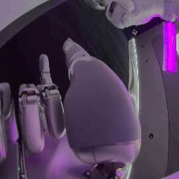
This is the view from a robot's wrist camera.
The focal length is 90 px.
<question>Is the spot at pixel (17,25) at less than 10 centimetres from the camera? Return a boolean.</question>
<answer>False</answer>
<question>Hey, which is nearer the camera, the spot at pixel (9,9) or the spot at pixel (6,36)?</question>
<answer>spot at pixel (9,9)</answer>
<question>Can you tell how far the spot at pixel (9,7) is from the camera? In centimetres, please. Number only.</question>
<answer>9.0</answer>
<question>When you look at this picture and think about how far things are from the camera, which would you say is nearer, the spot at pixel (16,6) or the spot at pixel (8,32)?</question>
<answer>spot at pixel (16,6)</answer>
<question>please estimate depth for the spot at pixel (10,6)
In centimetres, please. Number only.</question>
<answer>9.1</answer>
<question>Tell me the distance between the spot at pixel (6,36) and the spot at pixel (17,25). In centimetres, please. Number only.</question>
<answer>4.8</answer>
